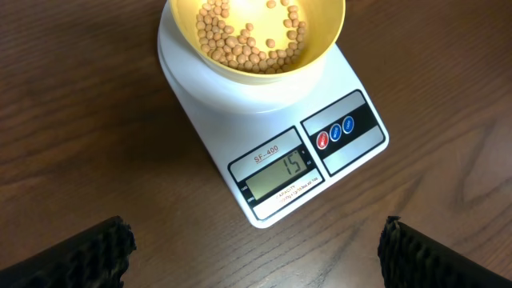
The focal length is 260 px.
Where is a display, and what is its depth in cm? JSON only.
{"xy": [278, 173], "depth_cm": 21.8}
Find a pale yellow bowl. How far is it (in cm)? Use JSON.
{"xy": [322, 13], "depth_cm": 19.9}
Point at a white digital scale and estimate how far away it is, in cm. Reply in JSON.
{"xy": [292, 131], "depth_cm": 22.3}
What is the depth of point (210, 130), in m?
0.212
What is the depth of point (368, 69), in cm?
27.0
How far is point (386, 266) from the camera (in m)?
0.093
